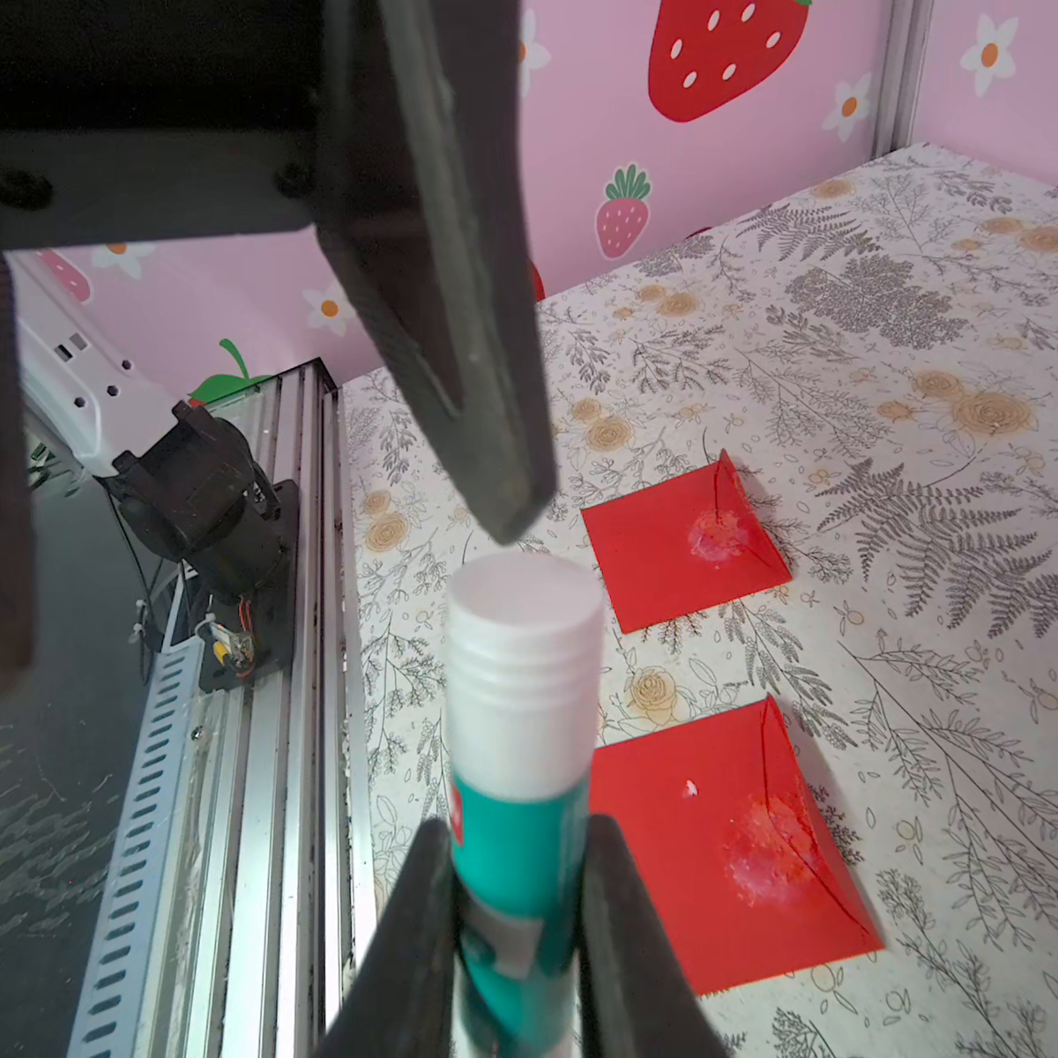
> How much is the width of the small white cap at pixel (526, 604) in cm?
roughly 1.9 cm
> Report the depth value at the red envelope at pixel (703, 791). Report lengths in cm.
roughly 31.0 cm
